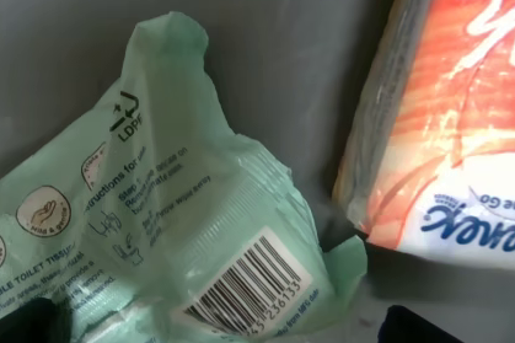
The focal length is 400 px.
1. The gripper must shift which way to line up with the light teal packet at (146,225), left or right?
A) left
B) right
A
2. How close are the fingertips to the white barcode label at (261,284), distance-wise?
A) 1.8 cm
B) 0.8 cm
A
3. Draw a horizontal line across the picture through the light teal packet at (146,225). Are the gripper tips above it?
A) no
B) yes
A
